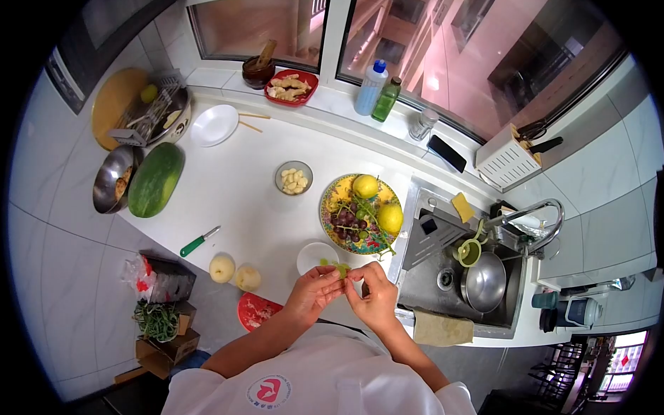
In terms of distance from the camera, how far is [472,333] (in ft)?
1.950

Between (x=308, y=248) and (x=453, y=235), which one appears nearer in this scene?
(x=308, y=248)

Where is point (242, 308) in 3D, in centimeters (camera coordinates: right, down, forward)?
(-53.1, 58.2, 108.8)

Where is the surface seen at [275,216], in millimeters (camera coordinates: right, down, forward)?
(-171, 27, 646)

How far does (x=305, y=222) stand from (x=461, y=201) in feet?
1.982

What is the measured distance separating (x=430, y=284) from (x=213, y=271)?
2.863 ft

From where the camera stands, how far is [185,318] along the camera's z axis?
3.449 feet

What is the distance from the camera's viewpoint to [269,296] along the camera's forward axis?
0.563m

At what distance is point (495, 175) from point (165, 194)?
1.174 metres

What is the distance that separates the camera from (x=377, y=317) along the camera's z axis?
1.129 feet

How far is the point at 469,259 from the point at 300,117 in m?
0.907

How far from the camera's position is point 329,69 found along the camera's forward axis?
2.113 feet

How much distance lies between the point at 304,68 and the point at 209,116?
0.409 m

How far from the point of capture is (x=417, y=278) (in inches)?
34.55

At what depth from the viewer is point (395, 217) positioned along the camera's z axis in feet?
1.988

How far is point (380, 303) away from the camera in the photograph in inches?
13.50

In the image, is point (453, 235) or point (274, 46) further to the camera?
point (453, 235)

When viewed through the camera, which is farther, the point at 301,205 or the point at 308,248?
the point at 301,205

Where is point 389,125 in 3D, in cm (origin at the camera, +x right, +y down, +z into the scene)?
(19.8, -28.6, 70.1)

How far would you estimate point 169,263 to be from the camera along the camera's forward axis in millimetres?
1144

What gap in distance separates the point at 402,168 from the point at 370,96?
0.301 metres
